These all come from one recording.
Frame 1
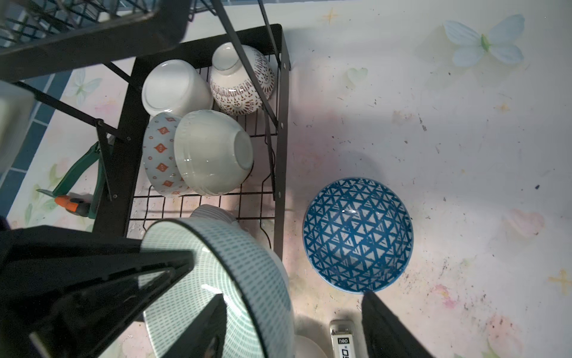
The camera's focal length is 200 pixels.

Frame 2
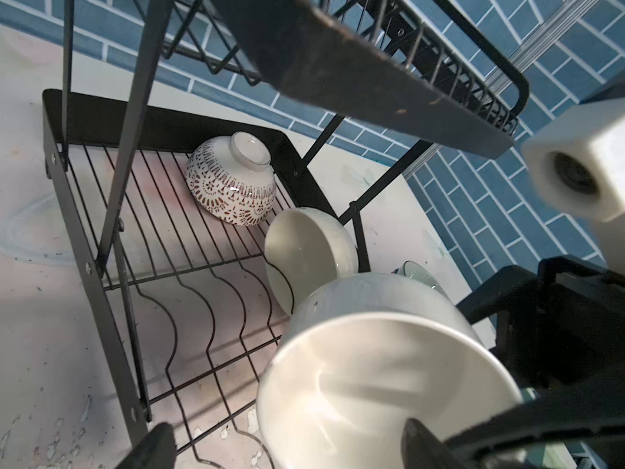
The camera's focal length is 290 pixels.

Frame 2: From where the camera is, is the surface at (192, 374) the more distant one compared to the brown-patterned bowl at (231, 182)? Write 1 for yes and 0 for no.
0

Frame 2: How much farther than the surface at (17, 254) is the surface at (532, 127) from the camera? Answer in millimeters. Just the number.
525

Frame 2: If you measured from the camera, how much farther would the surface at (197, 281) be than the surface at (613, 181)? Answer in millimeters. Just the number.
184

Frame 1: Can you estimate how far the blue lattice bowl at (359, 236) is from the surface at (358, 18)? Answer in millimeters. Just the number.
364

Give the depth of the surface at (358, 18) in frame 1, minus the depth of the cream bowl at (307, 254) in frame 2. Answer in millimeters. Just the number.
60

